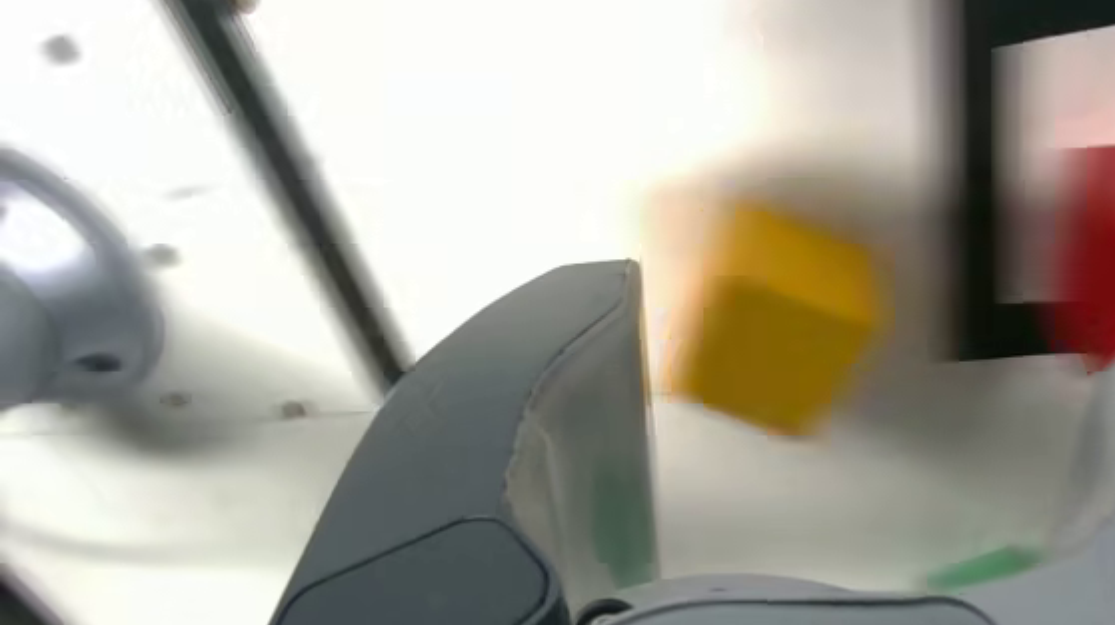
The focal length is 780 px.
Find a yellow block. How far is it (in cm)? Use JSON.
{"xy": [788, 318], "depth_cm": 17.7}
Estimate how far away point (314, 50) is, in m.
0.21
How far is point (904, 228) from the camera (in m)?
0.20
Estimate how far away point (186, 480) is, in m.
0.33
